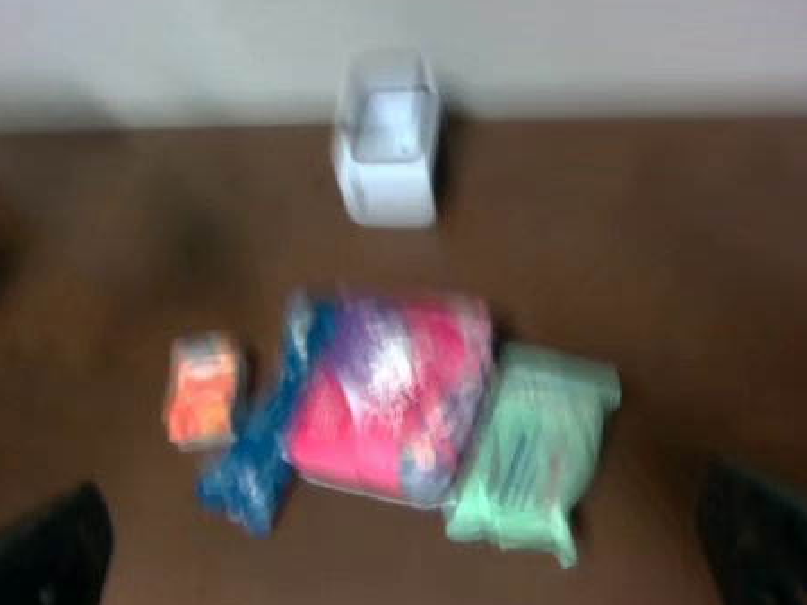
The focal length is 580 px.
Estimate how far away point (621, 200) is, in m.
0.512
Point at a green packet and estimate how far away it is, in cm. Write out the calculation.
Location: (555, 395)
Edges: (478, 438), (594, 470)
Apparent size = √((594 - 478)² + (470 - 438)²) = 120 px
Physical size ≈ 7.3 cm
Distance = focal length × physical size / apparent size = 580 × 7.3 / 120 = 35.3 cm
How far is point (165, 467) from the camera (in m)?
0.460
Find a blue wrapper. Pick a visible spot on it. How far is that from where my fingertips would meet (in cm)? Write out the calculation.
Where the fingertips would meet: pixel (386, 515), depth ≈ 9.5 cm
Blue wrapper: pixel (242, 485), depth ≈ 40.5 cm
Forward = object depth - fingertip depth = 40.5 - 9.5 = 31.0 cm
Right of the fingertips ≈ -10.1 cm
Down from the fingertips ≈ 9.4 cm
Total distance = √(forward² + right² + down²) = √(31.0² + (-10.1)² + 9.4²) = 33.9 cm
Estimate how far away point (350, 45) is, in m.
0.596
